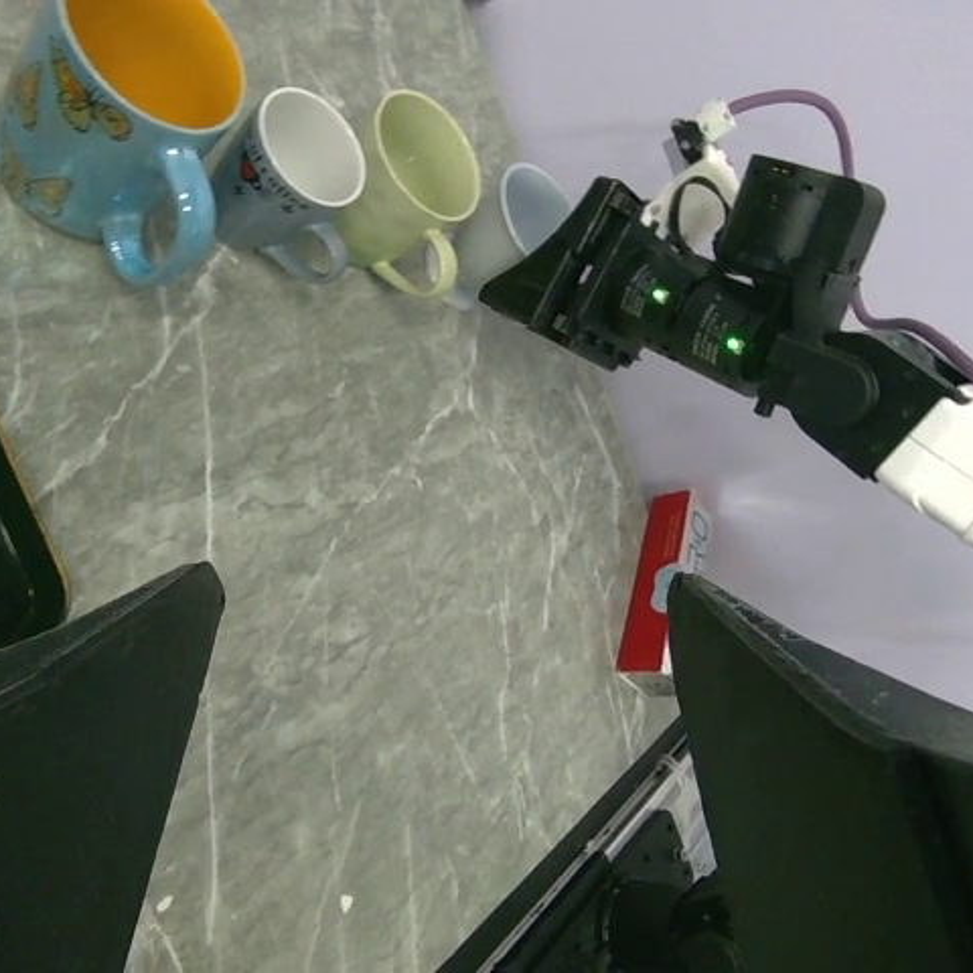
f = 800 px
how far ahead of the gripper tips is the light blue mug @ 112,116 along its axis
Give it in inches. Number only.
10.0

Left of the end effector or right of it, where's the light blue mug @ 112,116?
left

